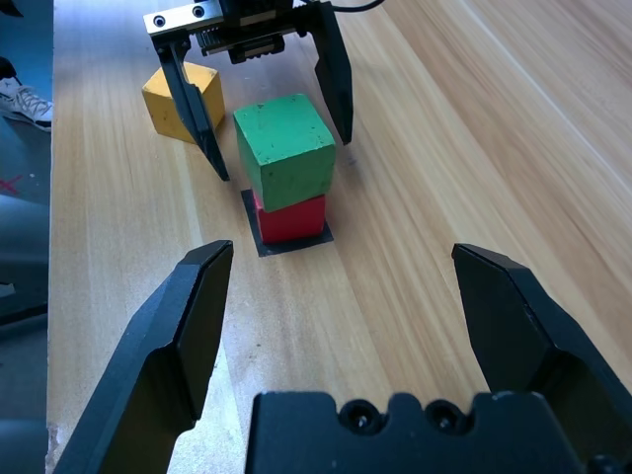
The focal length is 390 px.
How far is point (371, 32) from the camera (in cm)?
36.6
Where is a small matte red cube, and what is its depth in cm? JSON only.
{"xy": [297, 221], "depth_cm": 23.3}
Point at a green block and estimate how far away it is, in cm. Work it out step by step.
Location: (286, 142)
Opposite edges: (271, 100), (304, 200)
Span in pixels = sqrt((304 - 271)^2 + (200 - 100)^2) = 105 px
Actual span: about 5.4 cm
Depth = focal length * actual span / span in pixels = 390 * 5.4 / 105 = 20.1 cm
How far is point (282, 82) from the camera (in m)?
0.326
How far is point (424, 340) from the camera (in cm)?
22.1
